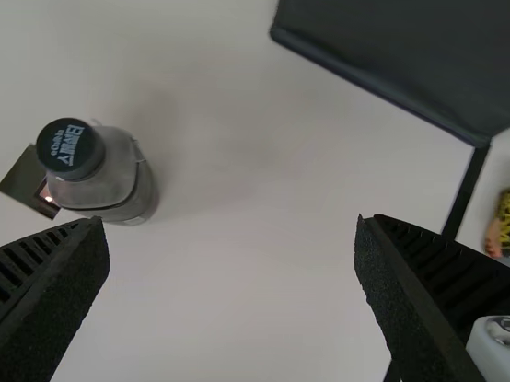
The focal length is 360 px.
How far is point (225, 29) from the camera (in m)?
0.441
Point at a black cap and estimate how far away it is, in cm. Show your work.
Location: (69, 147)
Edge pixels: (46, 126), (93, 172)
Apparent span = √((93 - 46)² + (172 - 126)²) = 66 px
Actual span ≈ 4.1 cm
Distance = focal length · actual span / apparent span = 360 · 4.1 / 66 = 22.4 cm
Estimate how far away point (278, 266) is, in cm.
39.0
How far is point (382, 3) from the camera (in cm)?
32.7
